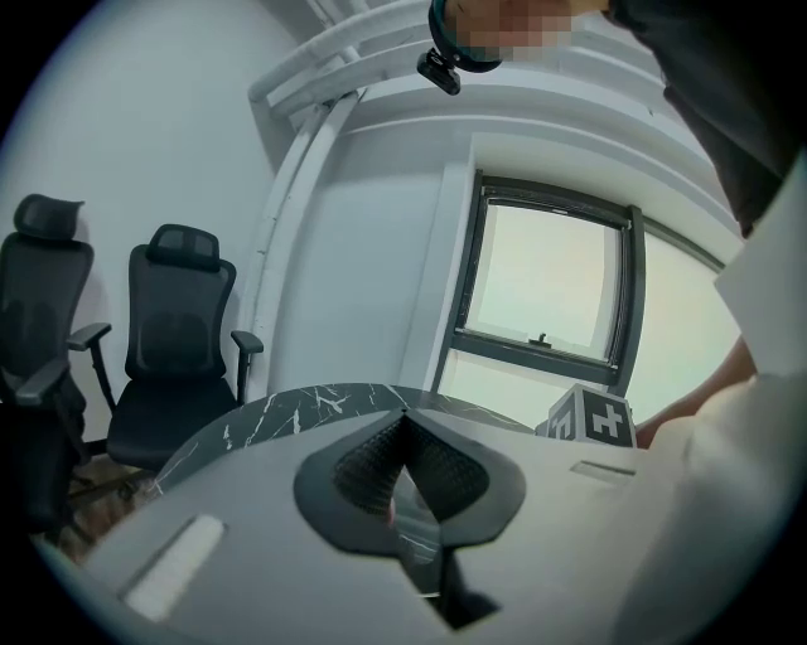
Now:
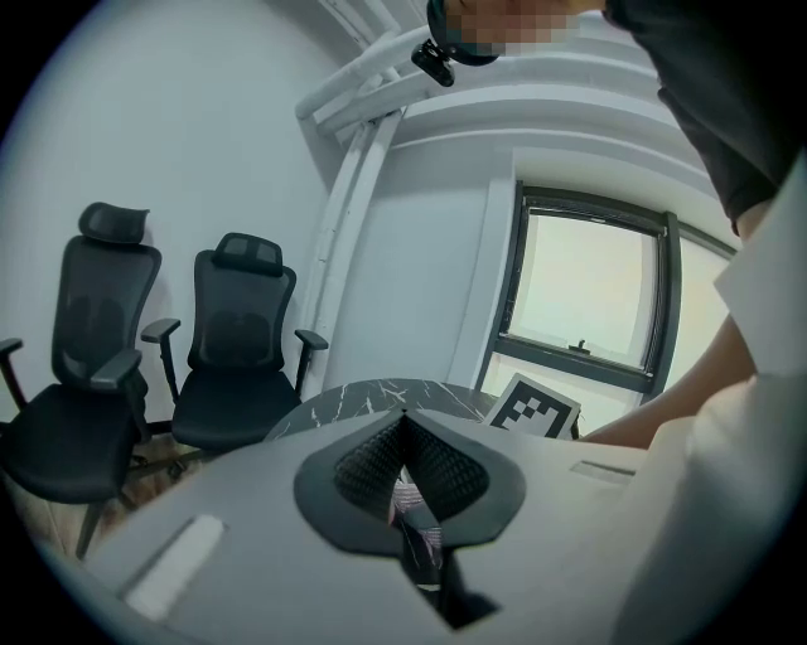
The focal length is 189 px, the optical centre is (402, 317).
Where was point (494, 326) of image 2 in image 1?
[450, 322]
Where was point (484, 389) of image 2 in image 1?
[440, 390]
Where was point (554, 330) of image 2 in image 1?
[513, 324]
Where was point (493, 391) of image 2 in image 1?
[450, 391]
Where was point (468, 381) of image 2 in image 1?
[421, 382]
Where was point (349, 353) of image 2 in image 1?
[294, 355]
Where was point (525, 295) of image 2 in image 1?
[482, 288]
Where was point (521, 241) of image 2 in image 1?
[478, 232]
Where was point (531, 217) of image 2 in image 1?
[490, 207]
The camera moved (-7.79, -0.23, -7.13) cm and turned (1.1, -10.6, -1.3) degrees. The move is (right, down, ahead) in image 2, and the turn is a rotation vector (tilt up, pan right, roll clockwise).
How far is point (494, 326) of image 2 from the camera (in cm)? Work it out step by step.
In image 1: (450, 322)
Lens distortion: small
Corrected for the turn = (450, 322) rotated by (-1.1, 10.6, 1.3) degrees = (489, 328)
Parallax in x = 489 - 494 = -5 px, too small to triangulate
Depth by eye ≈ 89.7 cm
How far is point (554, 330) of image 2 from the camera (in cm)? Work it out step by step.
In image 1: (513, 324)
Lens distortion: too large to triangulate
Depth by eye ≈ 83.0 cm
